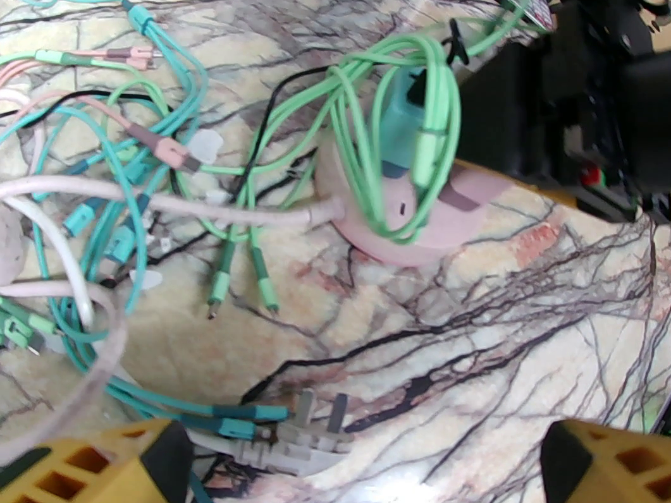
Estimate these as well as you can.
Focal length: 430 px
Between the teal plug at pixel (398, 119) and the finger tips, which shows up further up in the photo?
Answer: the teal plug at pixel (398, 119)
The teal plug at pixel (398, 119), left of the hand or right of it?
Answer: right
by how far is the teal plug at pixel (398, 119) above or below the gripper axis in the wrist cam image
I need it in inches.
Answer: 1.9 inches up
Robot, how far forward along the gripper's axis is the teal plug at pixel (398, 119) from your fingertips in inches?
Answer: 4.7 inches
